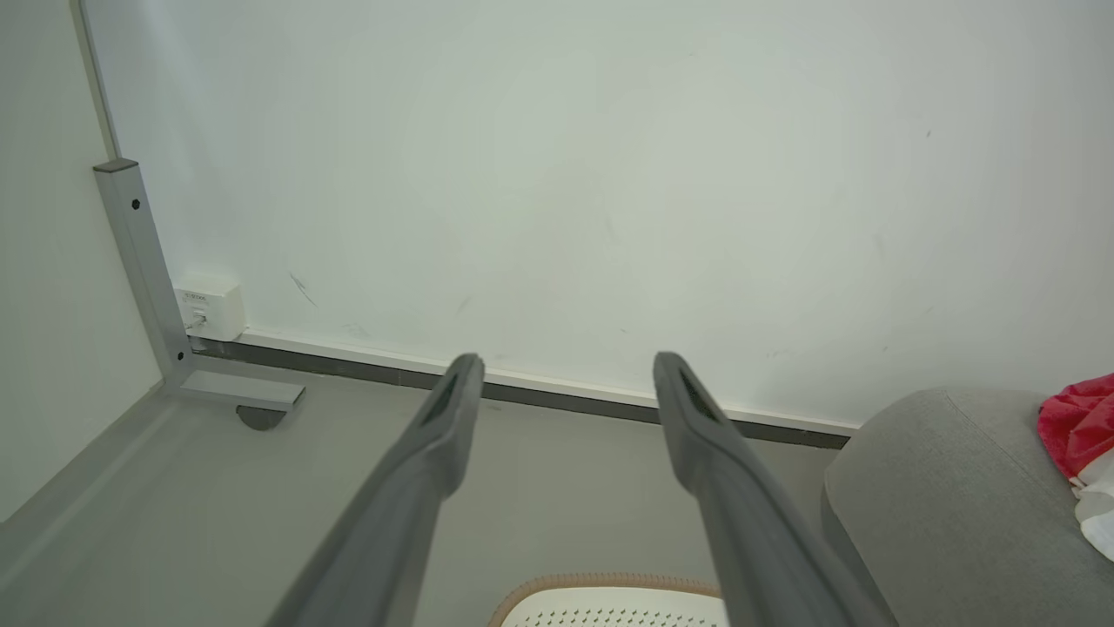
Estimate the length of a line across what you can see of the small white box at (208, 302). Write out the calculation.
Actual size ~ 9.9 cm
Opposite edges: (206, 276), (213, 338)
Apparent size = sqrt((213 - 206)**2 + (338 - 276)**2) = 62 px
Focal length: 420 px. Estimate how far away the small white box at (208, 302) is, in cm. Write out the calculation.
Distance from the camera = focal length * actual size / apparent size = 420 * 9.9 / 62 = 67.1 cm
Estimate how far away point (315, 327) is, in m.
0.711
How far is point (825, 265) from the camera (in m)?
0.662
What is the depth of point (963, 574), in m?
0.415
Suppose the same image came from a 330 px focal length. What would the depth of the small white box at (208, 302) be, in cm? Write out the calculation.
Distance from the camera = focal length * actual size / apparent size = 330 * 9.9 / 62 = 52.7 cm
